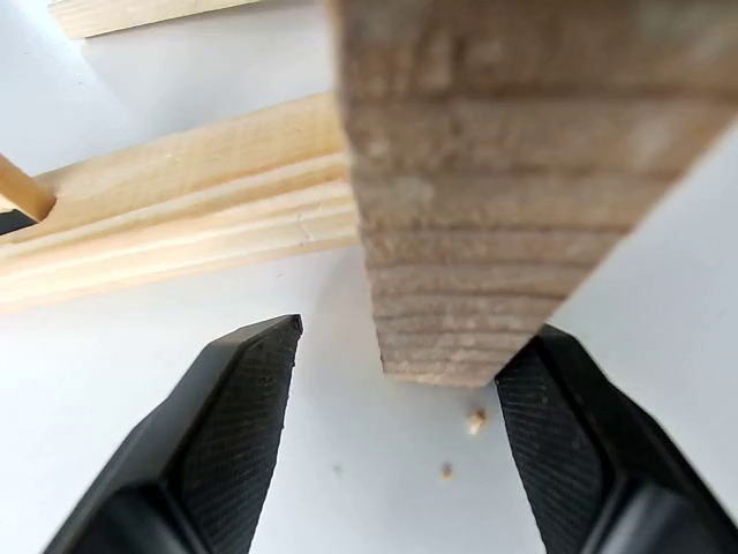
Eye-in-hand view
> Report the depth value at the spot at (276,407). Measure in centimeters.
~8.1cm
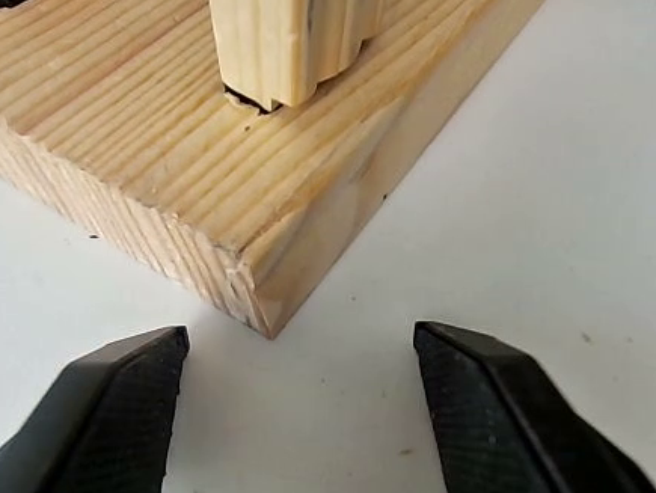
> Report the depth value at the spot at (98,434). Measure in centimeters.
~5.8cm
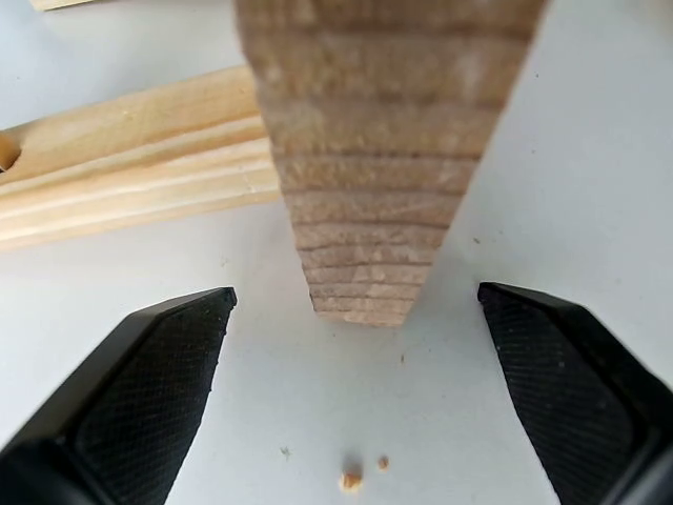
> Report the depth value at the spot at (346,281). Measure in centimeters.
~7.4cm
